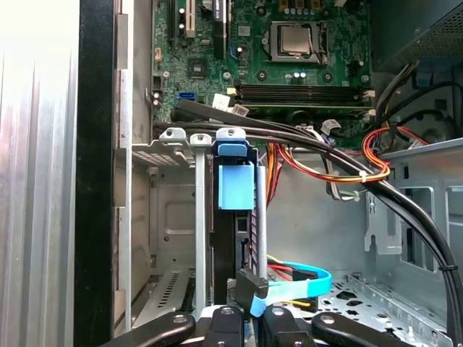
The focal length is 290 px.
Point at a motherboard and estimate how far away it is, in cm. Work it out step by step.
Location: (288, 59)
Opposite edges: (153, 69), (370, 69)
Span in pixels = 370 - 153 = 217 px
Real span ~ 24.4 cm
Depth = focal length * real span / span in pixels = 290 * 24.4 / 217 = 32.6 cm
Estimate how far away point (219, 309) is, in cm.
11.4
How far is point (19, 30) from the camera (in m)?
0.322
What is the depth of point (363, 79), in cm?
32.1
